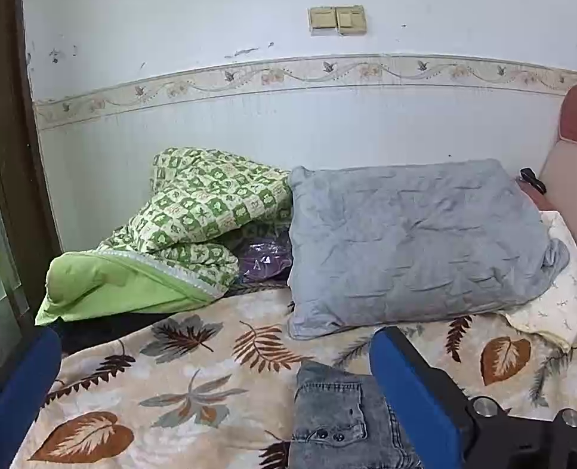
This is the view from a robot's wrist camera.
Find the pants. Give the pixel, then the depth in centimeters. <345, 440>, 41.4 cm
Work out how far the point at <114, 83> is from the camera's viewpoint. 103.7 cm
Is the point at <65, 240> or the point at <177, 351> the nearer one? The point at <177, 351>
